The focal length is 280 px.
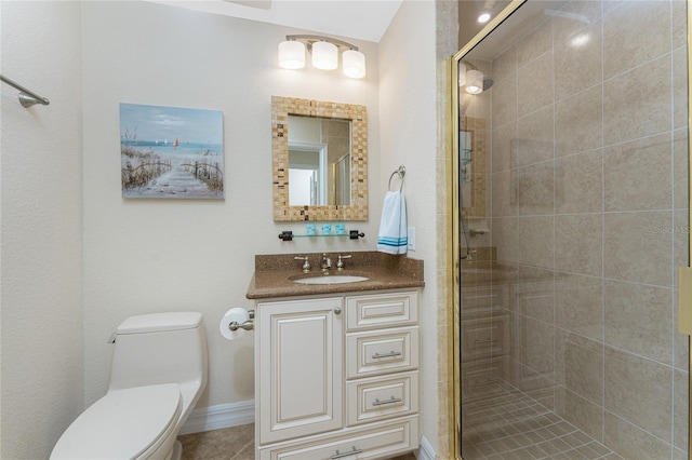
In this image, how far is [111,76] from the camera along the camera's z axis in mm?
1612

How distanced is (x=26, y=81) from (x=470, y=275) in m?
2.14

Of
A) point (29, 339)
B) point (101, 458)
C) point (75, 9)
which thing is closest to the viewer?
point (101, 458)

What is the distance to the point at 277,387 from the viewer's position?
1265 millimetres

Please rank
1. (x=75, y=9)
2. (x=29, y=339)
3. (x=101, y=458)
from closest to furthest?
1. (x=101, y=458)
2. (x=29, y=339)
3. (x=75, y=9)

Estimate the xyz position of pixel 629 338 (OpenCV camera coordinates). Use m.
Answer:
(1.21, 0.46, 1.21)

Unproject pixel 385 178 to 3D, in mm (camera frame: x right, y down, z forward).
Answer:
(272, -354, 1952)

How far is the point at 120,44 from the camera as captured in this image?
5.32ft

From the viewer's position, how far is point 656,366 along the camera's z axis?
3.63 ft

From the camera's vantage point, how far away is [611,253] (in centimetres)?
124

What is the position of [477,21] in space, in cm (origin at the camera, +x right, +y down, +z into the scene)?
(65, -104, 141)

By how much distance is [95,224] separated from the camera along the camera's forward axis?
159cm

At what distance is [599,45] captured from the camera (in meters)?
1.25

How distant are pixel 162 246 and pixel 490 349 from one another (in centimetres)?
191

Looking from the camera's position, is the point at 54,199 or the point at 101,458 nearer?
the point at 101,458

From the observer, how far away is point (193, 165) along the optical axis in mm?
1689

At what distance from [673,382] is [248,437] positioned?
6.50 ft

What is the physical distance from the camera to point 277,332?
1262 millimetres

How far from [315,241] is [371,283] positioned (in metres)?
0.66

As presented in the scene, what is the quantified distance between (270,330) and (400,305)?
2.07 ft

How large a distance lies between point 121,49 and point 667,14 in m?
2.54

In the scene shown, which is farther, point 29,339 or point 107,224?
point 107,224
